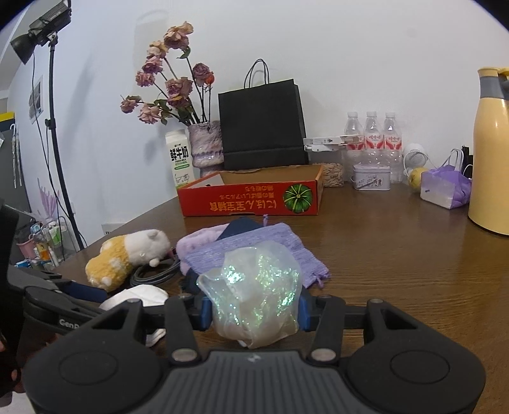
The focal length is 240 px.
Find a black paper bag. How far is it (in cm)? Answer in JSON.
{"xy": [262, 119], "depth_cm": 63.2}
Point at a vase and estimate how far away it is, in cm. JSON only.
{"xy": [205, 140], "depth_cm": 70.0}
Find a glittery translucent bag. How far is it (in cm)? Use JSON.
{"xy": [255, 292], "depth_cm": 10.9}
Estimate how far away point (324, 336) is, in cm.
6.6
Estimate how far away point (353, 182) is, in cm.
60.3
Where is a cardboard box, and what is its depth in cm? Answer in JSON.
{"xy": [292, 190], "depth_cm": 44.7}
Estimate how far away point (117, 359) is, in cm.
4.7
